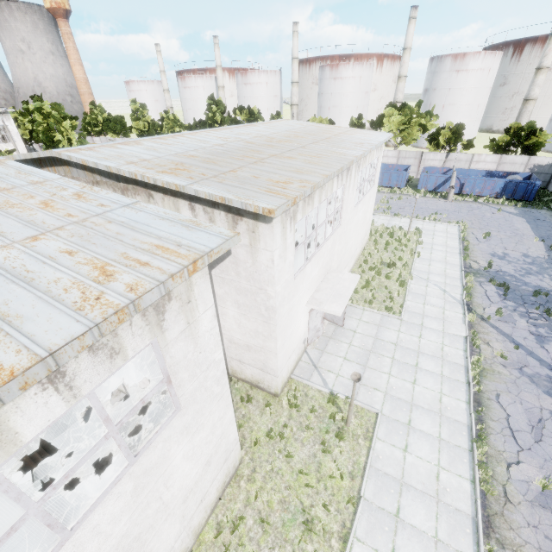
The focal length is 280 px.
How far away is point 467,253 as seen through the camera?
69.7ft

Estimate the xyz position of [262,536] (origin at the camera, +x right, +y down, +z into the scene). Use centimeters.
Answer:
(-37, 726, 768)

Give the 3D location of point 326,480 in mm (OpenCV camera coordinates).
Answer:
(1604, 6512, 8773)

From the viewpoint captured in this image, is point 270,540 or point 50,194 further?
point 270,540

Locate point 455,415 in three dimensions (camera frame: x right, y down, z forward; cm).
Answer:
(682, 528, 1047)

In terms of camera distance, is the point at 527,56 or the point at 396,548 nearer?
the point at 396,548

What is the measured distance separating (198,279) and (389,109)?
153 feet

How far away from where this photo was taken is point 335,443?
971 centimetres

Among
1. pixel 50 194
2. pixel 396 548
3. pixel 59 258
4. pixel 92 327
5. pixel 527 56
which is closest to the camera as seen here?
pixel 92 327

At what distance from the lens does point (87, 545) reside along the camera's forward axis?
428cm

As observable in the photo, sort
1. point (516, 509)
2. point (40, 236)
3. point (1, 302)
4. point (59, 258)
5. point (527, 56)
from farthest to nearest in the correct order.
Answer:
point (527, 56) → point (516, 509) → point (40, 236) → point (59, 258) → point (1, 302)

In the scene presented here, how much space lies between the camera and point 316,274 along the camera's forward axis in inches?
469

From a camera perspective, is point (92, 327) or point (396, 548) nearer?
point (92, 327)

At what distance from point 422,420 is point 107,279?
11.5m

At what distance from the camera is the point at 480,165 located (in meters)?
36.7

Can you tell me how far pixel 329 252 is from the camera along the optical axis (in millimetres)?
12938

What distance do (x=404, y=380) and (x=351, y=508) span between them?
5.46 m

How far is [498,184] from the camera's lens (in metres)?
31.2

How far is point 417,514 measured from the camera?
8008 millimetres

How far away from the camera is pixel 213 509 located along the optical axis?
8141mm

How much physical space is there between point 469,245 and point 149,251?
82.8 feet

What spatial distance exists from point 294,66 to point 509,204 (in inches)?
2388

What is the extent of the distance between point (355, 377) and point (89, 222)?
7.80 meters
